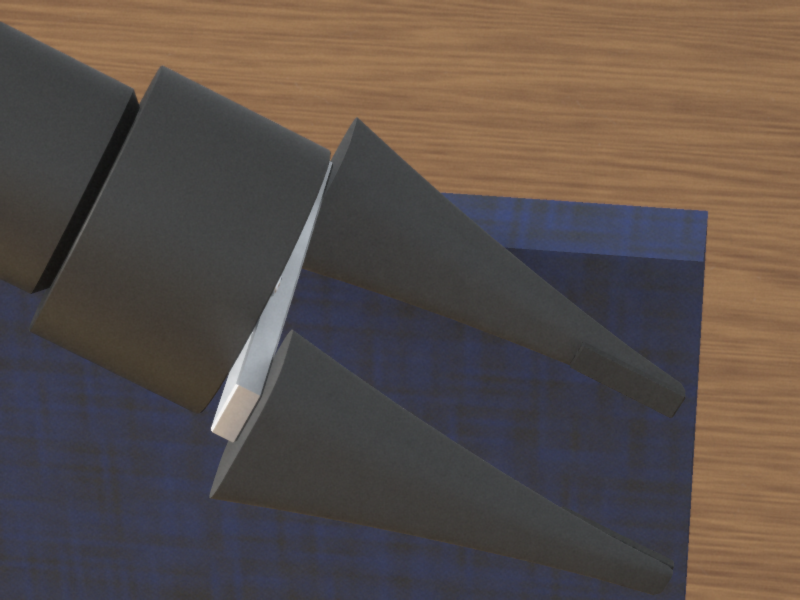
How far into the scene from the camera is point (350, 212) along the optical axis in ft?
2.39

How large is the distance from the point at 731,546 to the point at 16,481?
4.288ft

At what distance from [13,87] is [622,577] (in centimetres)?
16.6

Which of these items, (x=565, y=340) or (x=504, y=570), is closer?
(x=565, y=340)

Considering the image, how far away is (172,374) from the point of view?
2.221 feet

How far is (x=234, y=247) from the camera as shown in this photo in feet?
2.18

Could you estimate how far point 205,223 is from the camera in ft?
2.17

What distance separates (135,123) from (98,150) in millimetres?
10

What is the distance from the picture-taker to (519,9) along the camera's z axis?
258.8 centimetres

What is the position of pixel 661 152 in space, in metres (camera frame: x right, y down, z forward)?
(0.202, -0.114, 2.434)

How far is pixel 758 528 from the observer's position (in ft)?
6.92

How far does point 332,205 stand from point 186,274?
74 millimetres

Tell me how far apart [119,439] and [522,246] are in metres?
0.13

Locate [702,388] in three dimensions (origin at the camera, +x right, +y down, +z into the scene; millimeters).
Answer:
(213, 62, 2219)

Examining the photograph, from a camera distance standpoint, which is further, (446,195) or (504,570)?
(504,570)

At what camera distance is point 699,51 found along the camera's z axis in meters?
2.54

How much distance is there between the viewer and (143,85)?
2514 millimetres

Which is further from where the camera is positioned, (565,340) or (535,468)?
(535,468)

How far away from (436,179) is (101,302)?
5.741 feet

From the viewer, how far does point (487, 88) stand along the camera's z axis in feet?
8.21

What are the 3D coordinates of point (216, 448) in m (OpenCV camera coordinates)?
(-0.048, 0.039, 0.817)
